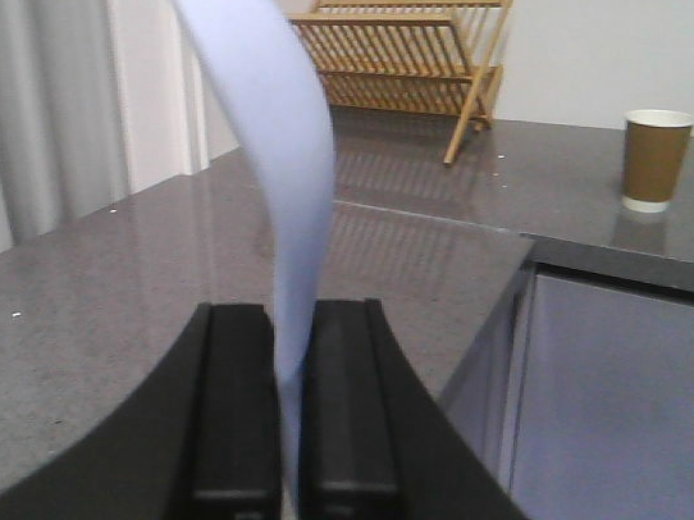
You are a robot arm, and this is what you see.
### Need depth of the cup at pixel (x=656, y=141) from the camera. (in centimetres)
86.9 centimetres

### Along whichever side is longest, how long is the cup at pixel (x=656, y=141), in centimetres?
14.6 centimetres

